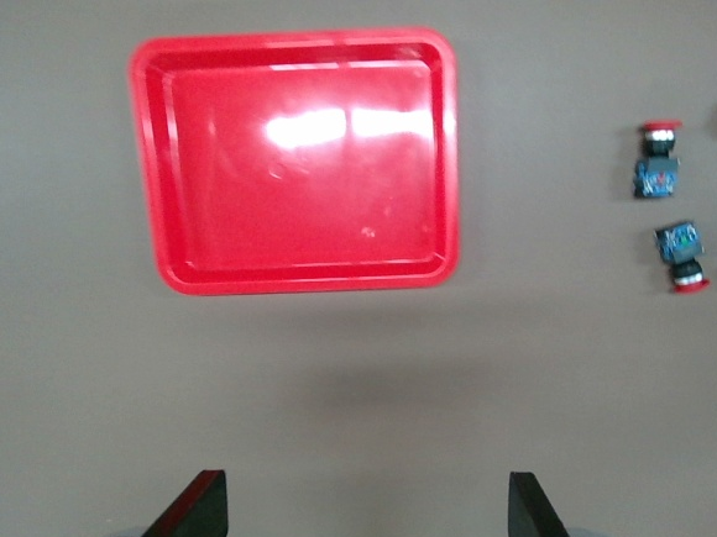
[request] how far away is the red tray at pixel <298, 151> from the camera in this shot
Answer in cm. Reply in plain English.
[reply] The range from the camera to the red tray at pixel <298, 151> is 52.5 cm.
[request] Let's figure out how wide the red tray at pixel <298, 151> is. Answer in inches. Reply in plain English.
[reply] The red tray at pixel <298, 151> is approximately 13.1 in in width.
